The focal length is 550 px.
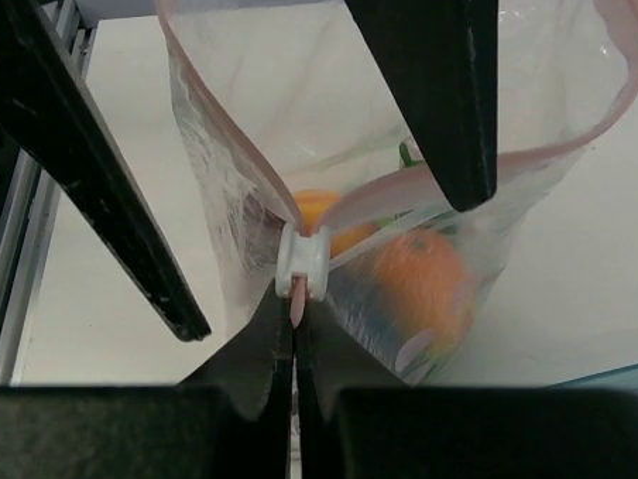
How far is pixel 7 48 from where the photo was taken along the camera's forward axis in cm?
7.1

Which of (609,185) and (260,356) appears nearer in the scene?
(260,356)

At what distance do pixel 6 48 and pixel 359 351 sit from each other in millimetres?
70

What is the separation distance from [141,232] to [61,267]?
427 millimetres

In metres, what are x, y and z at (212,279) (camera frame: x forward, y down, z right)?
(0.464, 0.033, -0.090)

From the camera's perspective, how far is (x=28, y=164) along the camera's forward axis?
0.533m

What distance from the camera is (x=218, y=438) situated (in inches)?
1.47

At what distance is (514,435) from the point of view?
1.28 inches

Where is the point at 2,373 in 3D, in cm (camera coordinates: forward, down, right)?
(42.4, 10.5, -24.8)

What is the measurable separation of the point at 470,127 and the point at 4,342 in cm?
44.9

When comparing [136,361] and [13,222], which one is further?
[13,222]

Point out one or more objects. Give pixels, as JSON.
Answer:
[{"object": "pink zipper", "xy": [637, 23]}]

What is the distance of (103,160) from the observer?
0.083 m

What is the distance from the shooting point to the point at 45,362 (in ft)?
1.394

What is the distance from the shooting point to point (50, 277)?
466 mm

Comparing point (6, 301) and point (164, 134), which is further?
point (164, 134)

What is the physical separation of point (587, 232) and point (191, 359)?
0.354 meters

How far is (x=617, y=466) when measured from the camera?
3.1 cm
